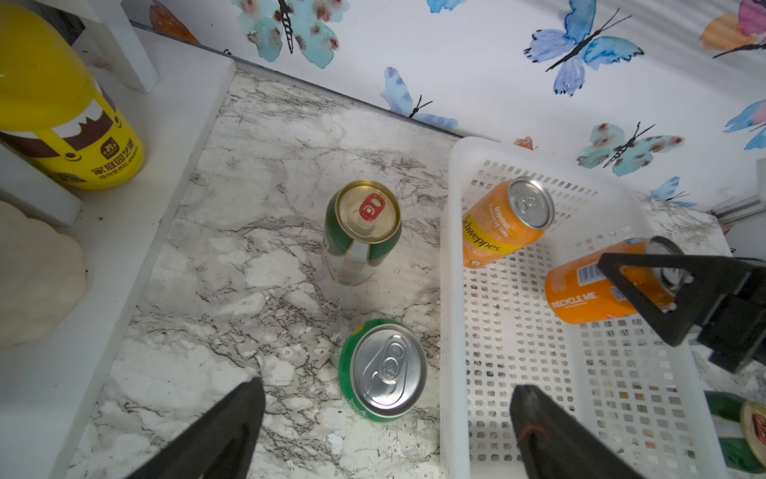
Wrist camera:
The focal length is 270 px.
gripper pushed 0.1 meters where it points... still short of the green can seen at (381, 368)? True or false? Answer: False.
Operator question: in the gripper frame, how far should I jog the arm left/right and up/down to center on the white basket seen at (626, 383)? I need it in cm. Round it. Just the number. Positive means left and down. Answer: (-26, 17)
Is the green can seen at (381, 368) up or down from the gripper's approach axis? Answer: down
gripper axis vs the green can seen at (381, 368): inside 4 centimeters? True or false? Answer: False.
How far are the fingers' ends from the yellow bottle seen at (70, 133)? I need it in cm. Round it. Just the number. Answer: 29
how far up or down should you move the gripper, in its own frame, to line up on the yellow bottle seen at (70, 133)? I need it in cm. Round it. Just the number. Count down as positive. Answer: -7
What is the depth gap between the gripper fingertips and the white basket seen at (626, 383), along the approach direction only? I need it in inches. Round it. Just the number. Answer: 5
